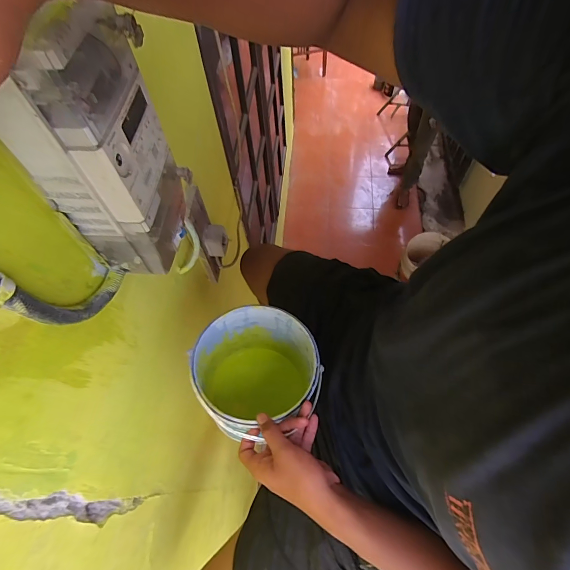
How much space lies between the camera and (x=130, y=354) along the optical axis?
1.779ft

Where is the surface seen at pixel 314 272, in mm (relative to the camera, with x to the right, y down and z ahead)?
(57, -24, 675)

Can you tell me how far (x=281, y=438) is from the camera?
408 millimetres

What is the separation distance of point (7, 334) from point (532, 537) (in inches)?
17.18

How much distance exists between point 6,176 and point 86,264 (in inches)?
5.32

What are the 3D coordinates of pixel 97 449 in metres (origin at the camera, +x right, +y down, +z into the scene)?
(-0.257, 0.227, 0.469)

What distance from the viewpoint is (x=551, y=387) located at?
18.4 centimetres

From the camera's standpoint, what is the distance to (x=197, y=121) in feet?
3.182

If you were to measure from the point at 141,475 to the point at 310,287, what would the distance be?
1.450 feet

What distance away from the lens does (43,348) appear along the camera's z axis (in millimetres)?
369

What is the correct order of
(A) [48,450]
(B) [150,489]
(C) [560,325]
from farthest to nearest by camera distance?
(B) [150,489] > (A) [48,450] > (C) [560,325]

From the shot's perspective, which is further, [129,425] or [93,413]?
[129,425]

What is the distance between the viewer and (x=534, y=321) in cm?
19.7

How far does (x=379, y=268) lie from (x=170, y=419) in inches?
90.49

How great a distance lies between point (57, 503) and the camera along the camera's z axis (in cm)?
39.9

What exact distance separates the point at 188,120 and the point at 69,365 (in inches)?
30.50

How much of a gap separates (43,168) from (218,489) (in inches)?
44.68

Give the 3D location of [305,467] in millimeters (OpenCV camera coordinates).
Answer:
(23, 207, 382)

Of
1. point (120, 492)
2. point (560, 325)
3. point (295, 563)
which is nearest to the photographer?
point (560, 325)

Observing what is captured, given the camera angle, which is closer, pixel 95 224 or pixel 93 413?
pixel 95 224

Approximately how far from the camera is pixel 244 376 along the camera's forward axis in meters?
0.654

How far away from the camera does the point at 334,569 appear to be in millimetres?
453

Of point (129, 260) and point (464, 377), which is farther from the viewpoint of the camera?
point (129, 260)
